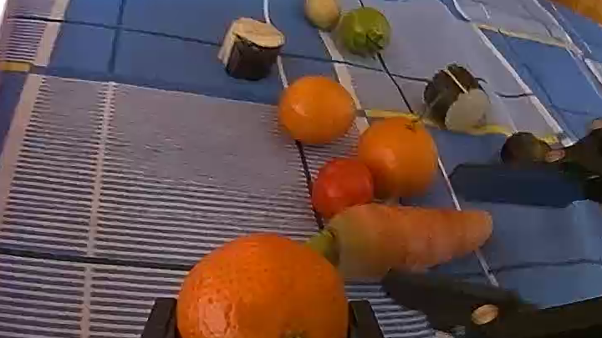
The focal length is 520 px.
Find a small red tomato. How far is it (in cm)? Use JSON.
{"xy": [345, 181], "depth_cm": 20.7}
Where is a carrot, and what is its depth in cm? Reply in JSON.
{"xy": [369, 242], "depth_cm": 18.1}
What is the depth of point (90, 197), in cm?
19.0
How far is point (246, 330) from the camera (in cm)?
9.6
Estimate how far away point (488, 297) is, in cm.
14.5
